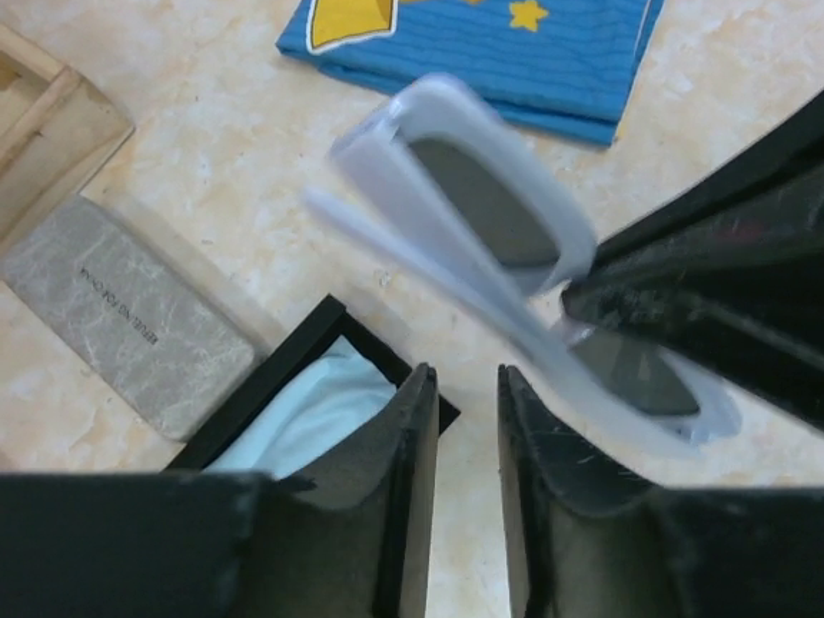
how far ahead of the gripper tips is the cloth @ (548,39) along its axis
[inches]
12 inches
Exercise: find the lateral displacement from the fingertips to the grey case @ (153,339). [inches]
Left 7 inches
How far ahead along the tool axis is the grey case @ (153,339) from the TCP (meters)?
0.10 meters
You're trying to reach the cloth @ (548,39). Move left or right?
Right
